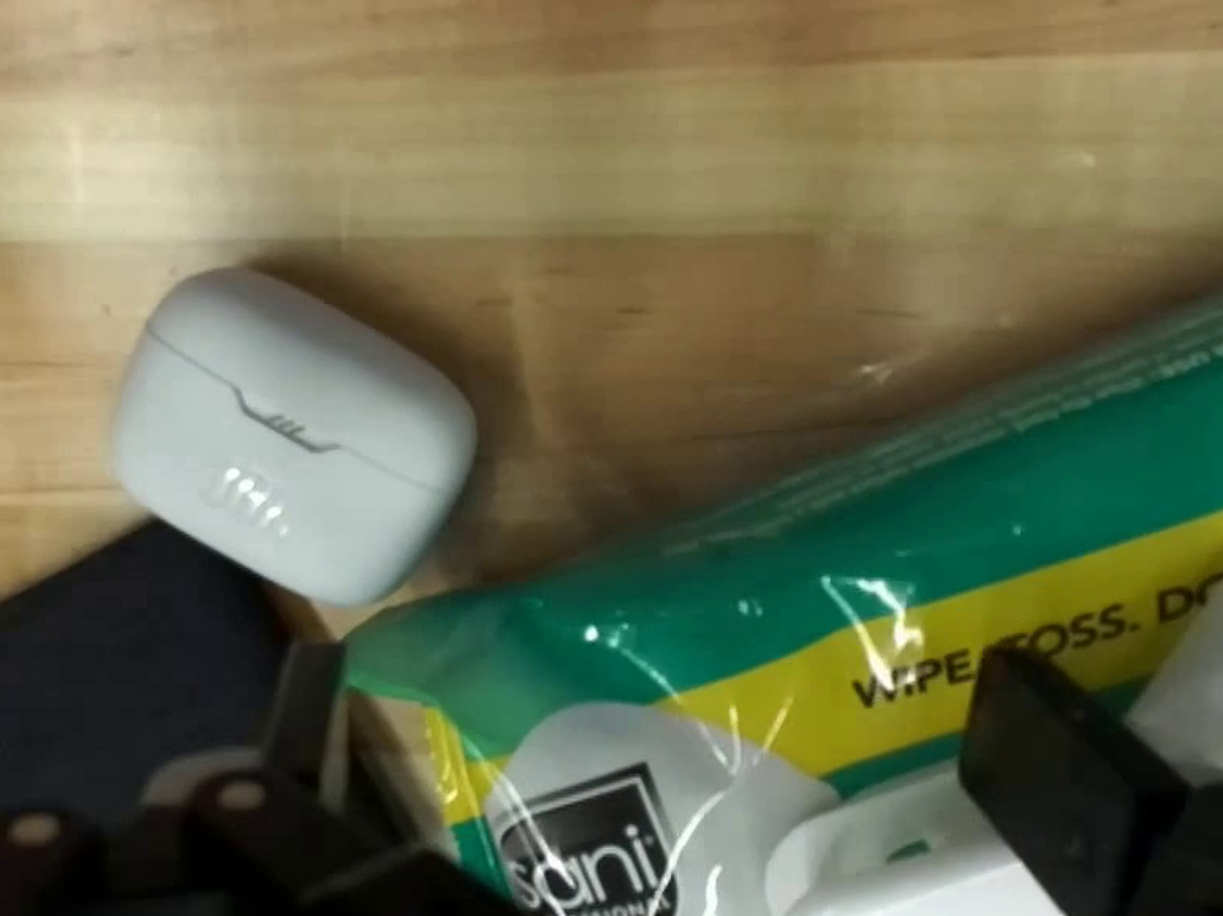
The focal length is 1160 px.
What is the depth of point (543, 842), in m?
0.179
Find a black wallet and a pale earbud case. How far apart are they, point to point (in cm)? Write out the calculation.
Black wallet: pixel (109, 674), depth ≈ 23.3 cm
Pale earbud case: pixel (293, 429), depth ≈ 19.7 cm
Difference in the image plane ≈ 6.1 cm
Depth difference = 23.3 − 19.7 = 3.6 cm
Straight-line distance = √(difference in the image plane² + depth difference²) = √(6.1² + 3.6²) = 7.1 cm
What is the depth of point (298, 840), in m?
0.108
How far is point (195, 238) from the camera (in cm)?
21.9
